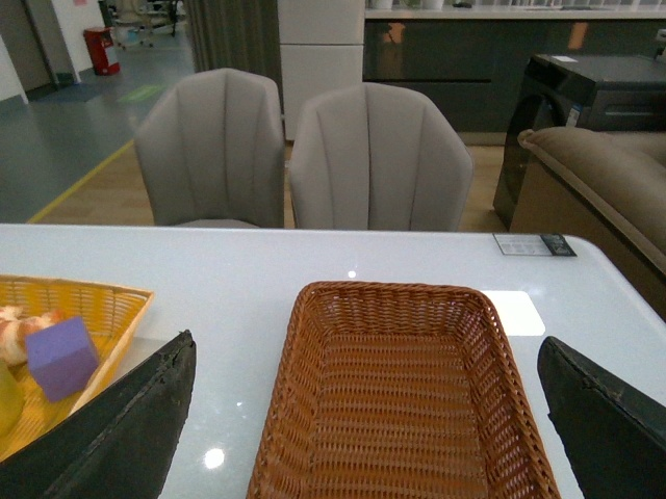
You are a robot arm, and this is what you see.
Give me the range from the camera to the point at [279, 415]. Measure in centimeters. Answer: 38.7 cm, roughly.
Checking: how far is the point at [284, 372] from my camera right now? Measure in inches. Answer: It's 16.6 in away.
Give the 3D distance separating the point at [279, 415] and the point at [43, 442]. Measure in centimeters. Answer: Around 34.5 cm, point to point.
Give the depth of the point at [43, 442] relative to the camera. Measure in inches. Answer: Its depth is about 2.5 in.
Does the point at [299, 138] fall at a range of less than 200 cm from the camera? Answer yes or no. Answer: Yes
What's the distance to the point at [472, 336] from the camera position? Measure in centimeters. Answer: I'd say 52.1 cm.
